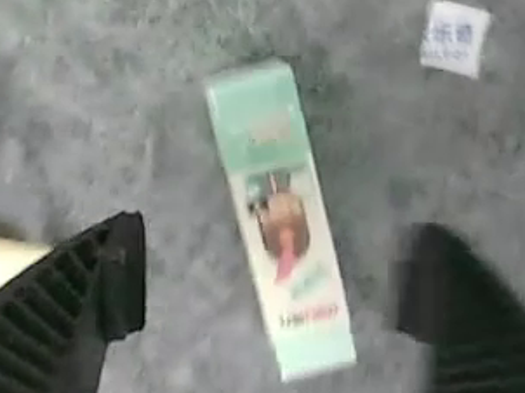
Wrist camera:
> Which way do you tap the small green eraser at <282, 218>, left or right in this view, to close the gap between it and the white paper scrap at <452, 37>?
right
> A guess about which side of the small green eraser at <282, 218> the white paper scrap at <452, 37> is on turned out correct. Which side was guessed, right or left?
right
